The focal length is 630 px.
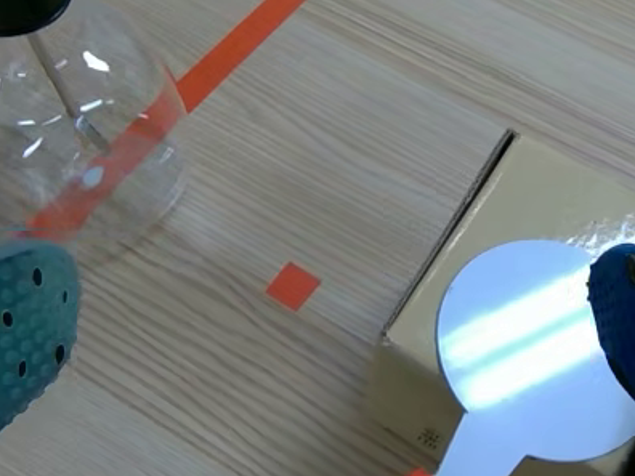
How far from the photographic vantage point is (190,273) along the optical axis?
0.308 m

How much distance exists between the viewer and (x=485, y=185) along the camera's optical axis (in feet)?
0.687

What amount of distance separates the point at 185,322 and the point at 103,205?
0.063 metres

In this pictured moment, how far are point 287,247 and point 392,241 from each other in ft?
0.170

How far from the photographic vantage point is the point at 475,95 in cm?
36.0

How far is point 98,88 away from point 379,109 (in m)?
0.159

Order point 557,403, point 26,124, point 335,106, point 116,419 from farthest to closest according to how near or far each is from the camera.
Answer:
point 335,106 > point 116,419 > point 26,124 > point 557,403

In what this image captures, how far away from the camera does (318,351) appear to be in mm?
288

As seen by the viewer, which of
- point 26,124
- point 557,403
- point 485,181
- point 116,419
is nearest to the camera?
point 557,403

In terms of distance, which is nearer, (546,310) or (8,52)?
(546,310)

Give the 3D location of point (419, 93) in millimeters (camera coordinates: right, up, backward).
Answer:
(59, 83, -361)

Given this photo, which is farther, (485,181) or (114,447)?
(114,447)

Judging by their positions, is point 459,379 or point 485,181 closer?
point 459,379

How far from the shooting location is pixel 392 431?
10.57 inches

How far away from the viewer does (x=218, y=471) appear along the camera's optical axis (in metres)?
0.263

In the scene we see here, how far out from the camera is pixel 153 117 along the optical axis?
0.273 metres

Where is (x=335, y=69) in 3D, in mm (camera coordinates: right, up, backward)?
(11, 98, -370)

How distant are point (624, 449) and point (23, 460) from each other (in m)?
0.231

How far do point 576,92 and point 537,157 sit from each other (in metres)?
0.178

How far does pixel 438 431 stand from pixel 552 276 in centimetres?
6.9

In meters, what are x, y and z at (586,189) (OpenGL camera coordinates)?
(0.092, 0.017, -0.206)

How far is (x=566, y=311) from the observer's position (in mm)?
184

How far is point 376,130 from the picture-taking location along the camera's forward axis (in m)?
0.348
